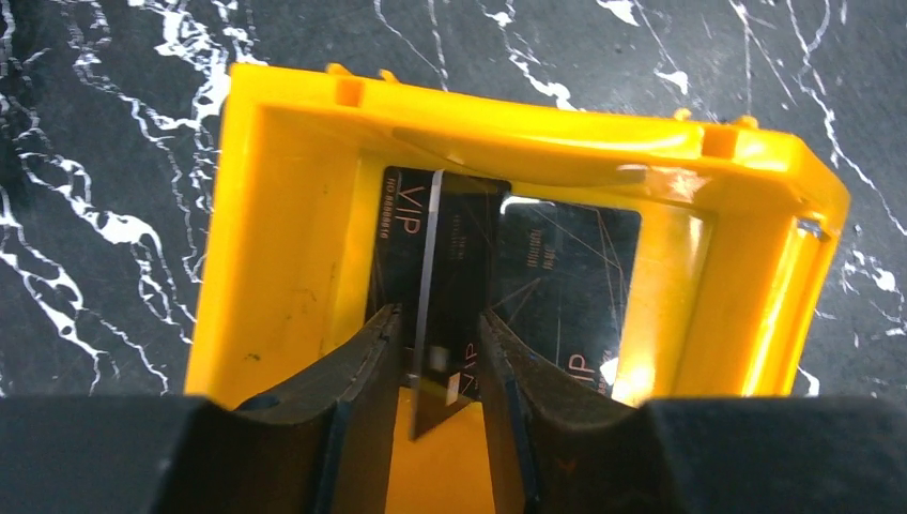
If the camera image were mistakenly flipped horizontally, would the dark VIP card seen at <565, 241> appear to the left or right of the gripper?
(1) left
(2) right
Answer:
1
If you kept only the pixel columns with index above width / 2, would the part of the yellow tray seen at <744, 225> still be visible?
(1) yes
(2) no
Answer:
1
